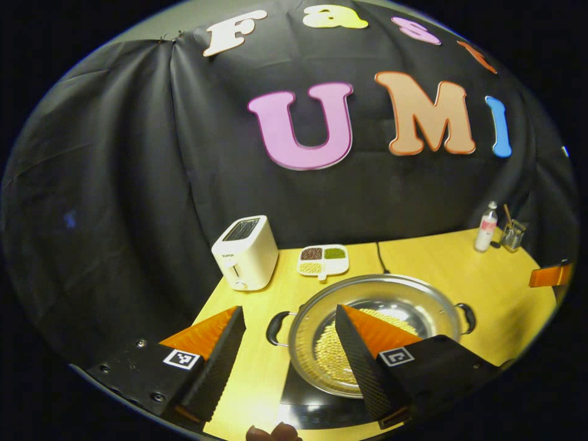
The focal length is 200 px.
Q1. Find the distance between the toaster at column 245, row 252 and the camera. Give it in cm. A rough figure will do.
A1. Somewhere near 44 centimetres.

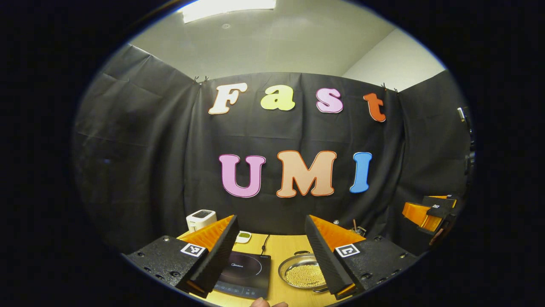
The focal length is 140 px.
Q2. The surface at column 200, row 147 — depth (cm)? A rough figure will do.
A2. Approximately 87 centimetres.

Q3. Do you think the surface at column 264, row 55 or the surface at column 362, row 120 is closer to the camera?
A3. The surface at column 362, row 120, it seems.

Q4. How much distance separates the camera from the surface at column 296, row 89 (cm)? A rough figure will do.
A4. Its depth is about 85 centimetres.

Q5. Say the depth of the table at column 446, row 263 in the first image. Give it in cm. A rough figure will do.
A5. Roughly 45 centimetres.

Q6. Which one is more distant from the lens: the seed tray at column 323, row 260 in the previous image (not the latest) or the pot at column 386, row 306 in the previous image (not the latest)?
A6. The seed tray is further.

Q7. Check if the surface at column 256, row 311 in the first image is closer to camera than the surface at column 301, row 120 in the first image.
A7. Yes

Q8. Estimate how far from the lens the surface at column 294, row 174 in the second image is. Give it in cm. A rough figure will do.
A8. It's 76 centimetres away.

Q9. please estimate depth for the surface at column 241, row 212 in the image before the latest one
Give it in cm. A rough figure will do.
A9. Roughly 67 centimetres.

